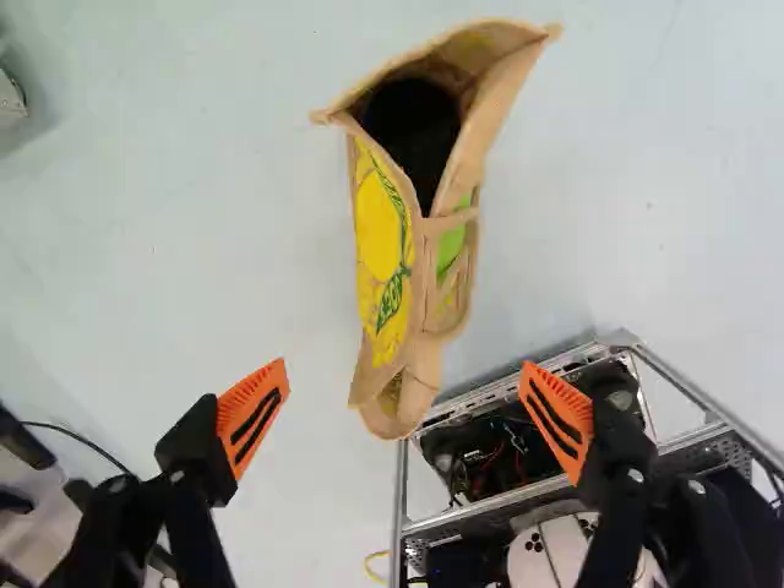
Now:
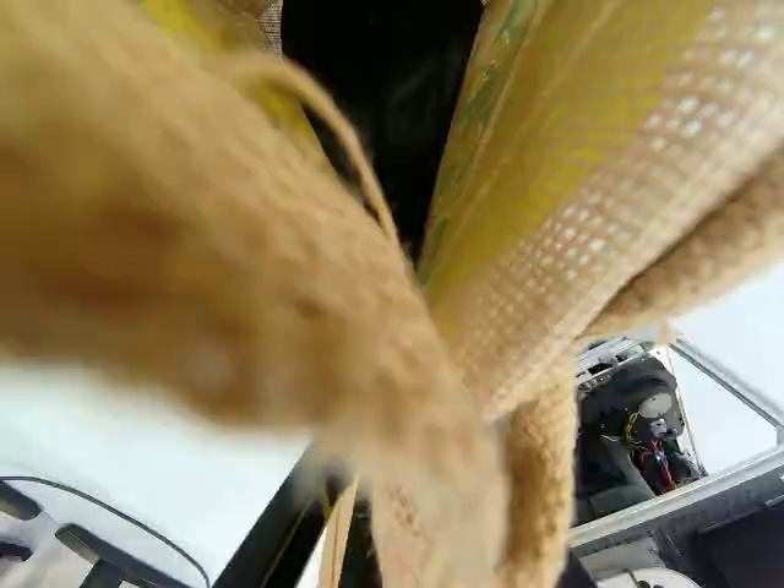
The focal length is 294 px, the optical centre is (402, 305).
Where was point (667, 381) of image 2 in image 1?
[628, 381]
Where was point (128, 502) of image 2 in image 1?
[139, 461]
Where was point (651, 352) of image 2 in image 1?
[616, 356]
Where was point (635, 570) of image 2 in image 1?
[578, 513]
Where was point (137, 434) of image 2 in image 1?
[164, 392]
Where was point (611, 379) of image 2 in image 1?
[582, 376]
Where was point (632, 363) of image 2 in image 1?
[600, 364]
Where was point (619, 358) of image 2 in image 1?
[589, 359]
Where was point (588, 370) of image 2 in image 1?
[563, 368]
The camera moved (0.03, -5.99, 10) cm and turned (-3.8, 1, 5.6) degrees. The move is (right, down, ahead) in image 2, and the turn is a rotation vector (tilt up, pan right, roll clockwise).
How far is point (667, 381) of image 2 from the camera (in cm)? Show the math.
In image 1: (628, 381)
Lens distortion: small
With the camera's turn undone = (628, 381) rotated by (3.8, -1, -5.6) degrees = (622, 338)
Parallax in x = 622 - 667 = -45 px
Pixels from centre = 622 - 402 = 220 px
Depth = (focal length × move right - pixels from centre × move ahead) / parallax = (294 × 0.03 - 220 × 10) / (-45) = (8.82 - 2200) / (-45) = -2191.18 / (-45) = 48.7 cm
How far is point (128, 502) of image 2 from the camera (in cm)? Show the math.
In image 1: (139, 461)
Lens distortion: too large to triangulate
Estimated depth ≈ 80.7 cm
